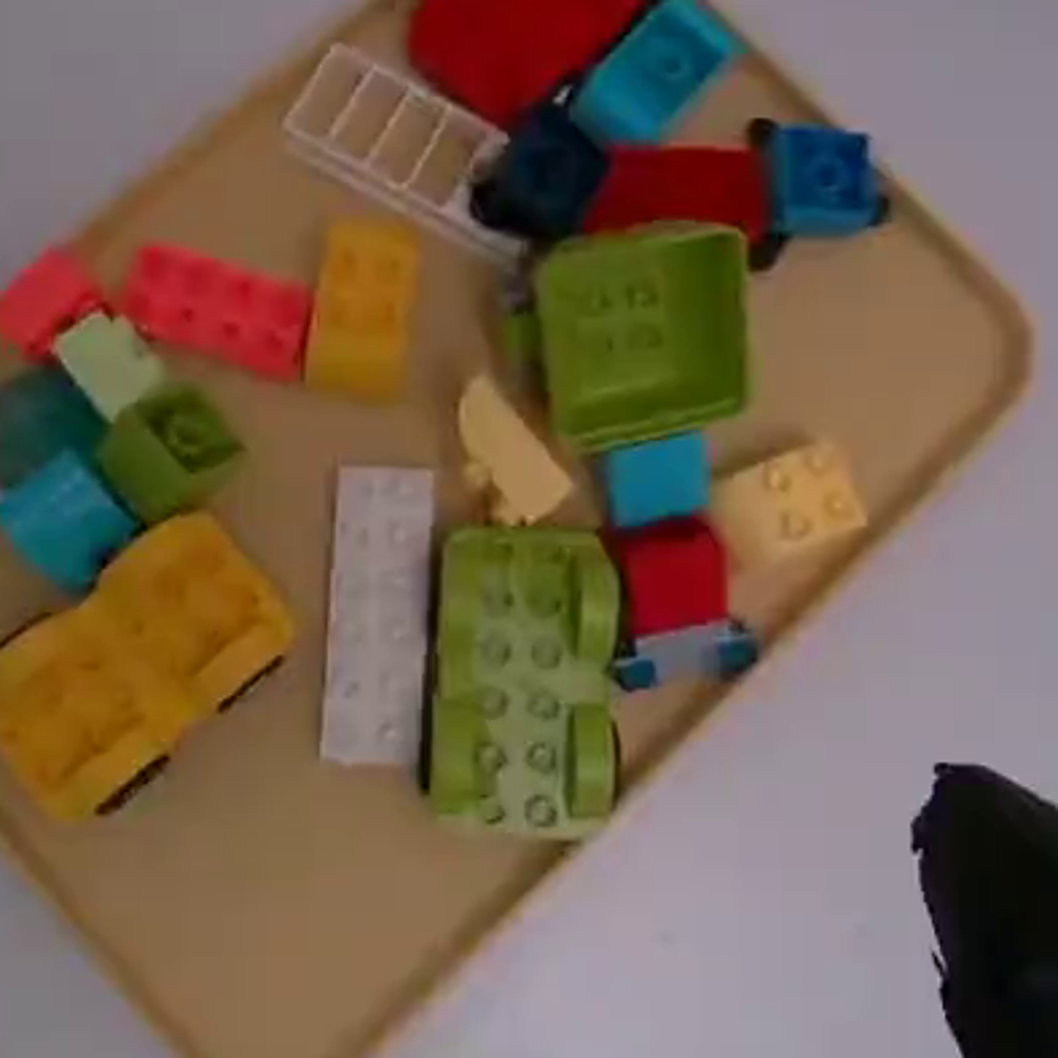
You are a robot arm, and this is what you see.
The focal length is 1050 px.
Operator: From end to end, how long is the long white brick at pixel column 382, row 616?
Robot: Around 9.7 cm.
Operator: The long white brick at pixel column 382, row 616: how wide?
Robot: Around 3.3 cm.
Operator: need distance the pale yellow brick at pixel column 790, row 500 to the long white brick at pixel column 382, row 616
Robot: Around 14.1 cm.
